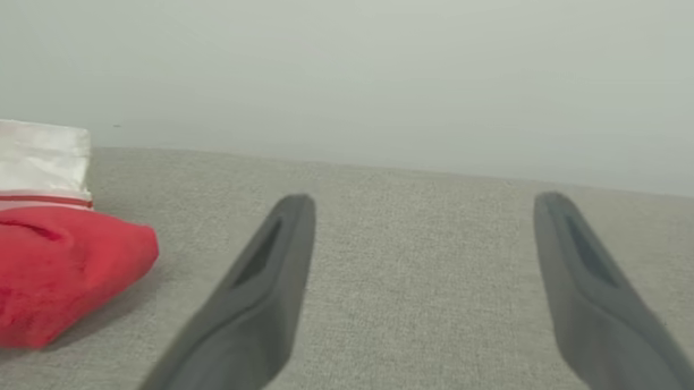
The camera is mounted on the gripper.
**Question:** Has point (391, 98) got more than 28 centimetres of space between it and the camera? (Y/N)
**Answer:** Y

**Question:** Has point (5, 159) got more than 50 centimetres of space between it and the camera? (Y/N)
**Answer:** N

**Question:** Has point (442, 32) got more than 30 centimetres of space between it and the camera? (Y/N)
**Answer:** Y

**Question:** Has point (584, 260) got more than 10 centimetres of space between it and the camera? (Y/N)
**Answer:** N

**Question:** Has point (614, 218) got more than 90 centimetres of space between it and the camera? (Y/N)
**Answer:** N

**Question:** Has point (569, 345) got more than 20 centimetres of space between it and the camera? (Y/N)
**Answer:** N

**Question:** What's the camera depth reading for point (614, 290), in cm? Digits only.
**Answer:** 7.4

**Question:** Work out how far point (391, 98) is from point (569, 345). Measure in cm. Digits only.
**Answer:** 58.8

